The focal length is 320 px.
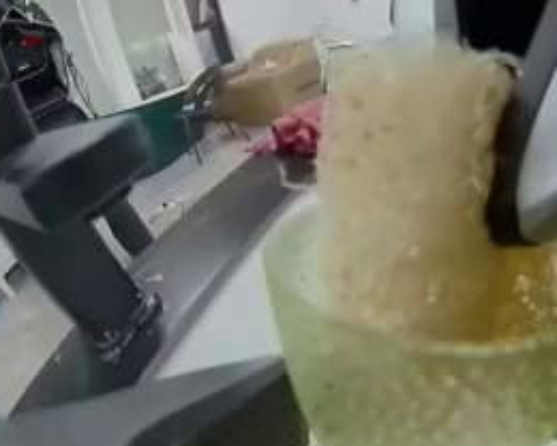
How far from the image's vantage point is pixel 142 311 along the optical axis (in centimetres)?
21.4

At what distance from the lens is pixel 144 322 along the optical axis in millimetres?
213

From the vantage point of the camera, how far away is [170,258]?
0.882 ft

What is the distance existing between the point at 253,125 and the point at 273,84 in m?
0.493

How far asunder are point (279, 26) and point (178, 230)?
5.265 metres

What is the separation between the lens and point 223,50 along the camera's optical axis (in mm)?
4436

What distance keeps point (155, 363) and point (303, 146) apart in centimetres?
22.9

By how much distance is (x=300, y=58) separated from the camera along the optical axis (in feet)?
9.922

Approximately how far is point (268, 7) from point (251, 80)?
240.9cm

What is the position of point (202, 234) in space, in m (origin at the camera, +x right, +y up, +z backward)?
(-0.062, -0.010, -0.283)

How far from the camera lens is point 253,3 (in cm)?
426.5

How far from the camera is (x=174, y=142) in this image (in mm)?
3057

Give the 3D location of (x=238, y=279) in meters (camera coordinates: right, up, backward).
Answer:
(-0.028, -0.039, -0.241)

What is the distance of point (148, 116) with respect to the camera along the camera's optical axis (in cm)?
282.3

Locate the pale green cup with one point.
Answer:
(380, 344)

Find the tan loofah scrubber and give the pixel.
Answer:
[388, 172]
